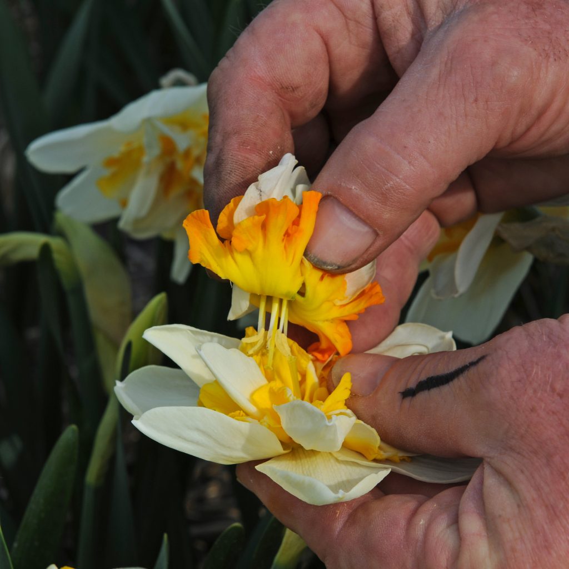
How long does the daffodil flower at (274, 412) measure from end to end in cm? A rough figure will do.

approximately 8 centimeters

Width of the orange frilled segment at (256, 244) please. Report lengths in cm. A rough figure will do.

approximately 3 centimeters

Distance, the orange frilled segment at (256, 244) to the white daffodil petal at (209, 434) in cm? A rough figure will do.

approximately 4 centimeters

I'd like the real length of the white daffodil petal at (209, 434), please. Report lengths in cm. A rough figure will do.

approximately 3 centimeters

